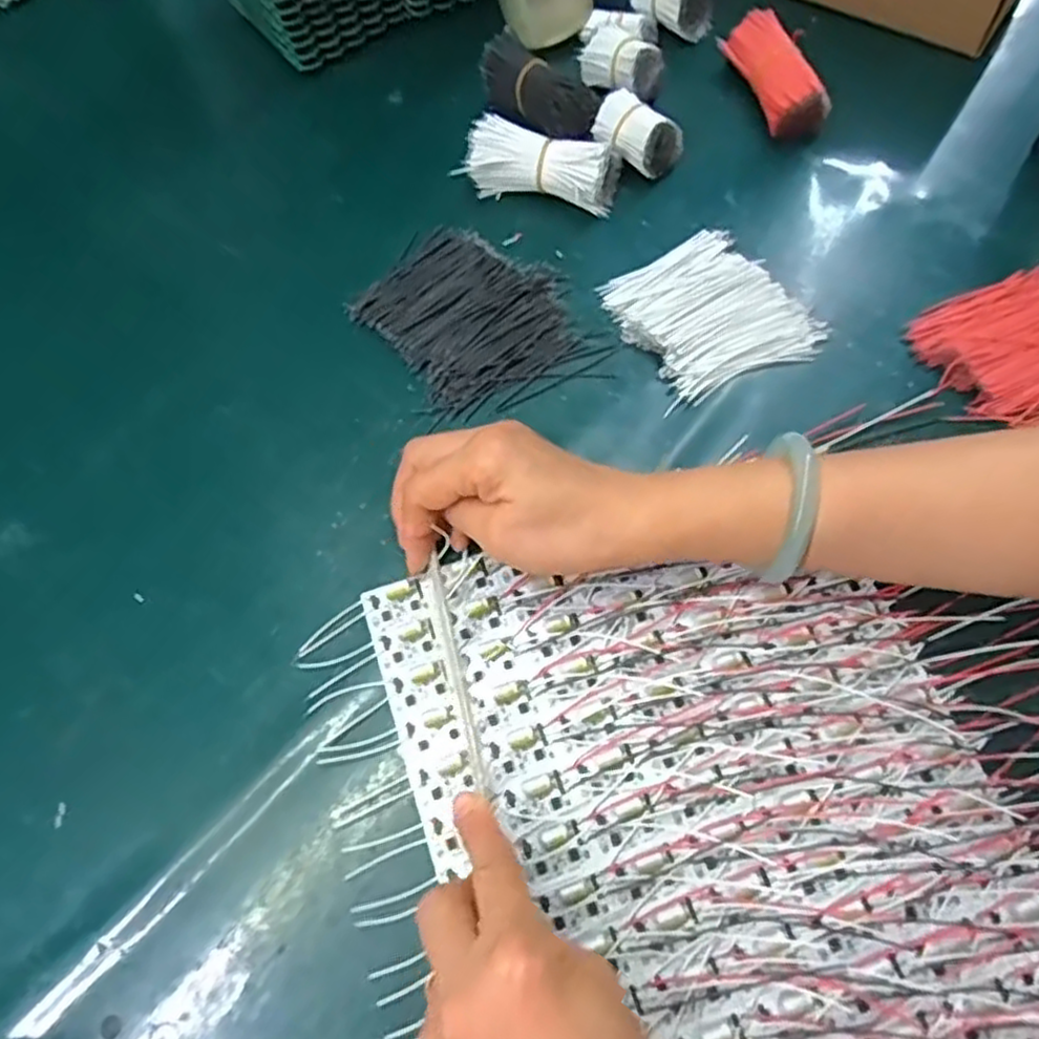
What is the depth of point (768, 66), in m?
0.469
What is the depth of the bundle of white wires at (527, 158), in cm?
46.9
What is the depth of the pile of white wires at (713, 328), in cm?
43.3
